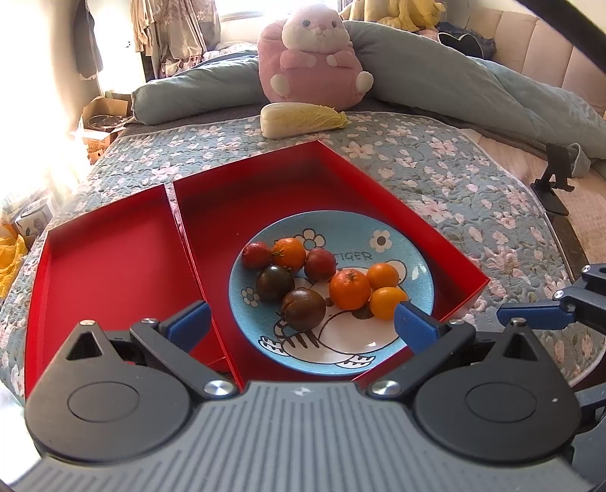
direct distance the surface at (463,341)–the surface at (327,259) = 21.5 centimeters.
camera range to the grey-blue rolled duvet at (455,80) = 66.5 centimeters.
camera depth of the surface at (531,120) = 59.8 centimeters.
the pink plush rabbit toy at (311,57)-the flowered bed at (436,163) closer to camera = The flowered bed.
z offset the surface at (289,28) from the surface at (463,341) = 54.0 centimeters.
